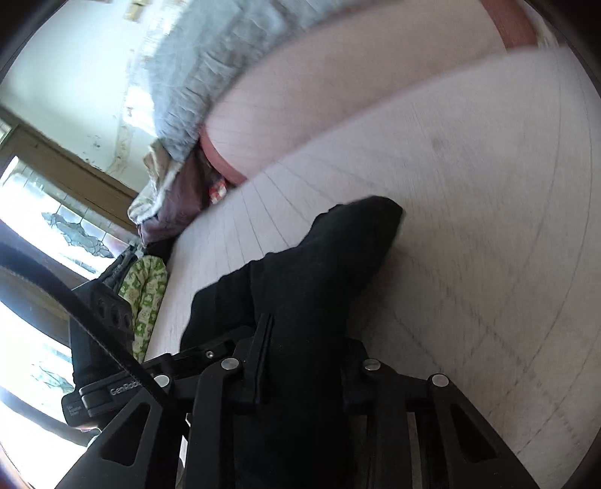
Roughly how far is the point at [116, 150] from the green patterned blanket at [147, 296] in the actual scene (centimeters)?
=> Around 96.0 centimeters.
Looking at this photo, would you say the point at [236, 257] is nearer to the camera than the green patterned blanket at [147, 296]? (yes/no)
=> Yes.
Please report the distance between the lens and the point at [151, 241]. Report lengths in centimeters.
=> Around 74.5 centimeters.
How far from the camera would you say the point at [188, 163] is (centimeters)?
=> Around 55.7 centimeters.
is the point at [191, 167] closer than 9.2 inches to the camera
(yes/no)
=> No.
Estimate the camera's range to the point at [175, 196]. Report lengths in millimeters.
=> Around 576 millimeters.
